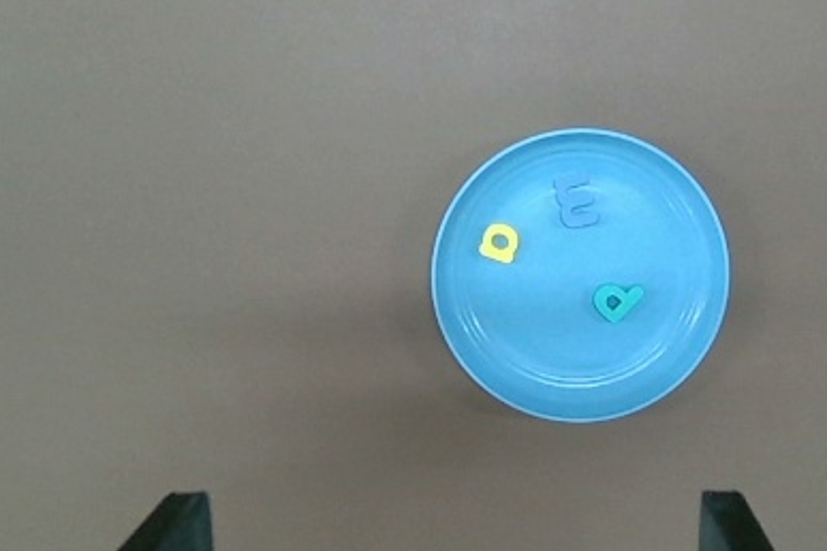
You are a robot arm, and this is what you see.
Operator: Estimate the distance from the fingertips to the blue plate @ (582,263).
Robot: 406 mm
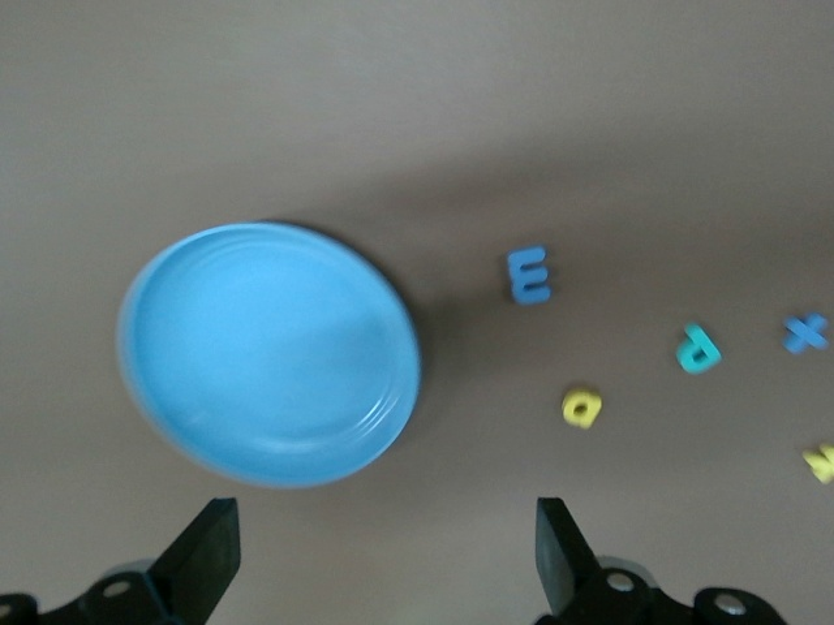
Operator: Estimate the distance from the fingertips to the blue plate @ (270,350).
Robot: 216 mm
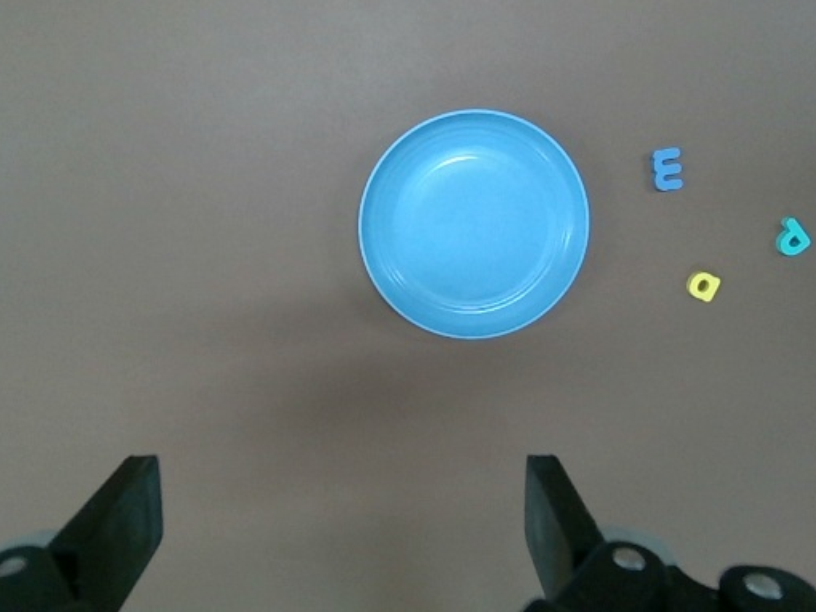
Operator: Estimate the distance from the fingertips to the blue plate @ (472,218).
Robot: 399 mm
